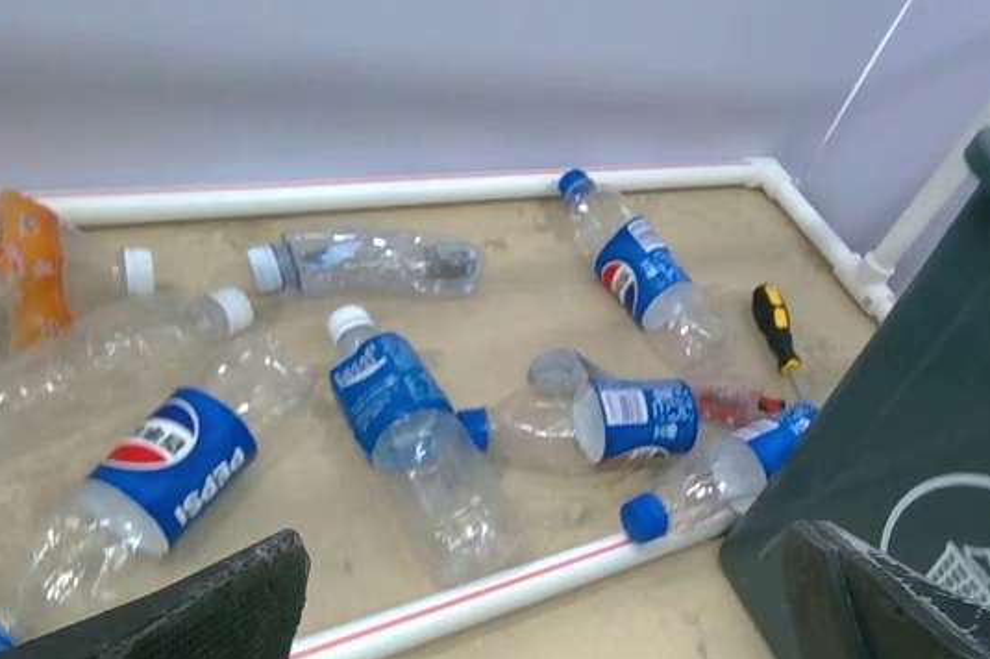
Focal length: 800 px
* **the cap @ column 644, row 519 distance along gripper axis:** 0.205 metres
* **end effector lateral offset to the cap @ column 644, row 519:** 0.037 metres right
